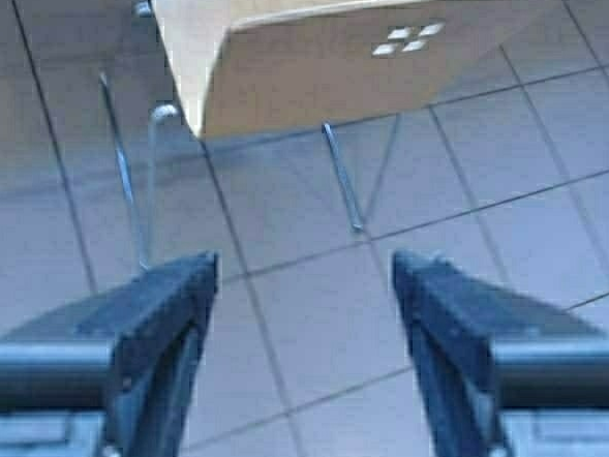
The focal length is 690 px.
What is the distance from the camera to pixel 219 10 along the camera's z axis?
3.473ft

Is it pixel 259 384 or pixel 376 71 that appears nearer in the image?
pixel 376 71

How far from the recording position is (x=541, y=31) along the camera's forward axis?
1831 millimetres

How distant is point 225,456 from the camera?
1.241 meters

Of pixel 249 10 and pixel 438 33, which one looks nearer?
pixel 438 33

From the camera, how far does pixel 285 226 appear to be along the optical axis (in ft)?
4.681

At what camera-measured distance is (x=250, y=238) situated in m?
1.396

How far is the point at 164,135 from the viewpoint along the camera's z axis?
4.648ft

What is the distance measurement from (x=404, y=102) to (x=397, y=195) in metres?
0.570

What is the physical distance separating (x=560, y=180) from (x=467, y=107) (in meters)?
0.294

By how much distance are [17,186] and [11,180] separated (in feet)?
0.050

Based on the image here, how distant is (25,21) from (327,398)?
0.983m

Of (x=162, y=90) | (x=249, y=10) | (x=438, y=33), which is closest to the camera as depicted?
(x=438, y=33)

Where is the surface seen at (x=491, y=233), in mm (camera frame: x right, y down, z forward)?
(432, 11, 1568)

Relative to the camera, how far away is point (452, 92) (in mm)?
1675

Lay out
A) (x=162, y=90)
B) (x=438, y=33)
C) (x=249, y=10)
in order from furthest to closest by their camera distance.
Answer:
(x=162, y=90) → (x=249, y=10) → (x=438, y=33)

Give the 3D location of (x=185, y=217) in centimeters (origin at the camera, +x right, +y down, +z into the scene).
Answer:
(-23.8, -2.2, 136.8)

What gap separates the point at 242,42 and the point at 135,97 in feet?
2.628

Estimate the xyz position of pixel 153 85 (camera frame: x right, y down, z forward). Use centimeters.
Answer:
(-31.6, -30.0, 143.8)

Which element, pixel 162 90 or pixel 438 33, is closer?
pixel 438 33

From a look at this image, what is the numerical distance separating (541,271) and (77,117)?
1071mm

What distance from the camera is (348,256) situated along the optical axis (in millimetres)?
1449

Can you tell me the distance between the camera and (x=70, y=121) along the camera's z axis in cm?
135.8
